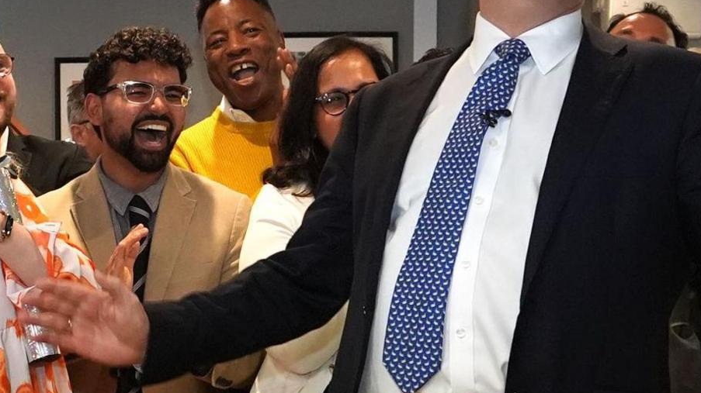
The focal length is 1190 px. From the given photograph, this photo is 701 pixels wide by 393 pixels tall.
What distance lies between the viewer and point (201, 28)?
3.86 m

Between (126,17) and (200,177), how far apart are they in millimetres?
5855

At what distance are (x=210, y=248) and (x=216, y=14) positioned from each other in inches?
46.8

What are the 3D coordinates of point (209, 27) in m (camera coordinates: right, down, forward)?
(-0.44, -0.53, 3.78)

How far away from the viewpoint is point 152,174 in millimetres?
2915

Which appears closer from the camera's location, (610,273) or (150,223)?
(610,273)

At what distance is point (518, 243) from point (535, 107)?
222 millimetres

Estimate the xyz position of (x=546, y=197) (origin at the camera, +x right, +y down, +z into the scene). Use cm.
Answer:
(26, 0, 159)

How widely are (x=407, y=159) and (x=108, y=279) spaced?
0.47 m

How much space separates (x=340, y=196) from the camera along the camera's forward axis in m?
1.94

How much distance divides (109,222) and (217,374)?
18.5 inches

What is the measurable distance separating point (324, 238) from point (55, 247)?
0.80 meters

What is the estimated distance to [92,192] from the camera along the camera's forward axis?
114 inches

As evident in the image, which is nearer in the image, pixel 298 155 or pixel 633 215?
pixel 633 215

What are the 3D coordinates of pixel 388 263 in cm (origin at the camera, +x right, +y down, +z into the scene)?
(6, 10, 174)

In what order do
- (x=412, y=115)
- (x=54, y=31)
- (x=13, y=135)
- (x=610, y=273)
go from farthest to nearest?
(x=54, y=31) → (x=13, y=135) → (x=412, y=115) → (x=610, y=273)

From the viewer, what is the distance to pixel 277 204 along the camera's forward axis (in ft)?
9.02

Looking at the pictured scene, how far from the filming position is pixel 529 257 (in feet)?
5.18

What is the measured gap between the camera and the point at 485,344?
162cm

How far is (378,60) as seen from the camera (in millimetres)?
3011

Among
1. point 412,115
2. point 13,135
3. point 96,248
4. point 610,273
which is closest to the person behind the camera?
point 610,273

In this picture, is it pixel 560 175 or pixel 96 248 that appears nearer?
pixel 560 175

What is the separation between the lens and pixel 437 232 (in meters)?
1.69
